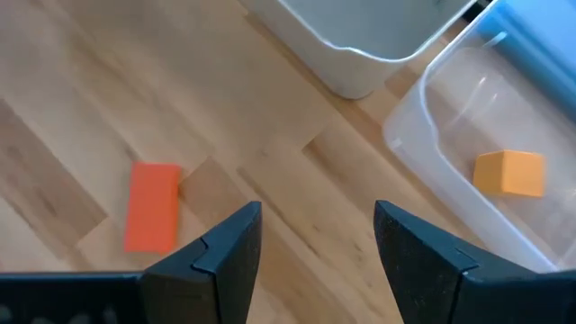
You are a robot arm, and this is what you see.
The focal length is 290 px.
fingertip-to-orange block @ x=510, y=174 lateral offset ... 14 centimeters to the right
TCP lateral offset to the red bar @ x=151, y=206 ... 11 centimeters to the left
forward distance from fingertips along the gripper's pointing direction to the orange block @ x=510, y=174 ... 9 centimeters
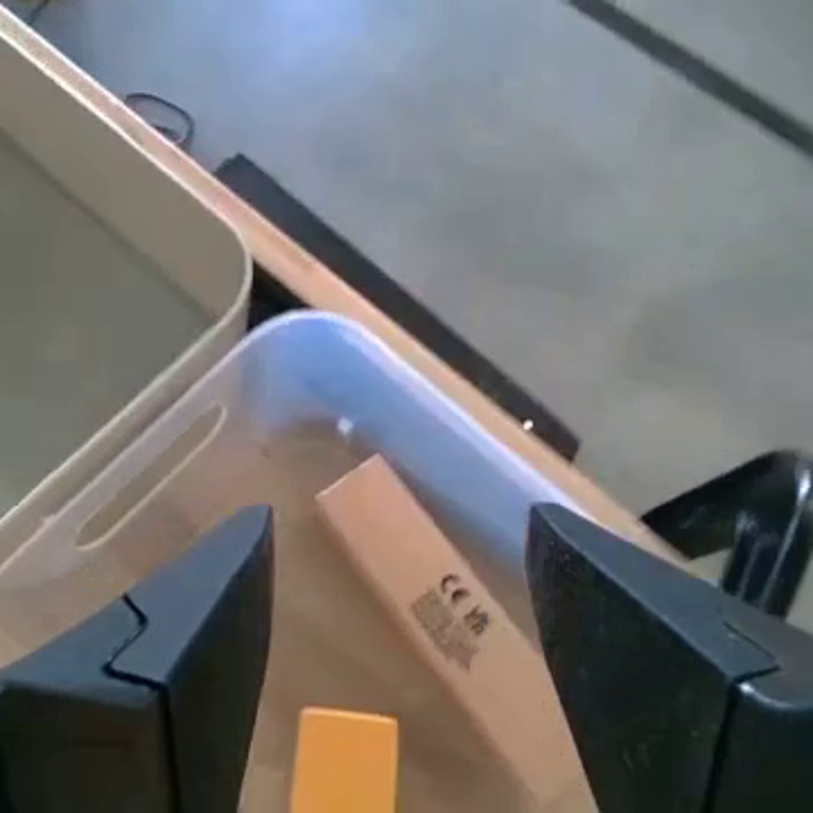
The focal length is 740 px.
fingertip-to-orange block @ x=344, y=757 lateral offset ... 1 centimeter to the left
forward distance from fingertips along the gripper's pointing direction to the orange block @ x=344, y=757 ... 7 centimeters
